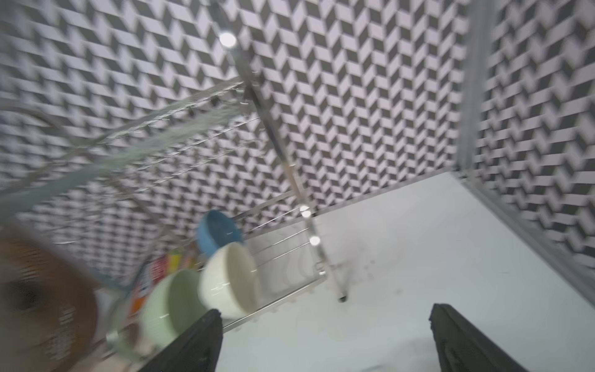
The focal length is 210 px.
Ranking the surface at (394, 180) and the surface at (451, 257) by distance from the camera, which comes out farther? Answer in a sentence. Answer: The surface at (394, 180) is farther.
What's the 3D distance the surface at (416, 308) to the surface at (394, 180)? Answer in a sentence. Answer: The distance is about 294 mm.
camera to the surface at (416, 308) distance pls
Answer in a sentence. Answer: The surface at (416, 308) sits about 322 mm away.
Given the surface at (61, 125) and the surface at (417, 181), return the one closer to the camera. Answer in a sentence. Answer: The surface at (61, 125) is closer.
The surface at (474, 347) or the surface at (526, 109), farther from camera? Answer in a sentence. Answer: My answer is the surface at (526, 109).
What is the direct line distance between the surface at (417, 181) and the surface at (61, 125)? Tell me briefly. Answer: 747 mm or so.
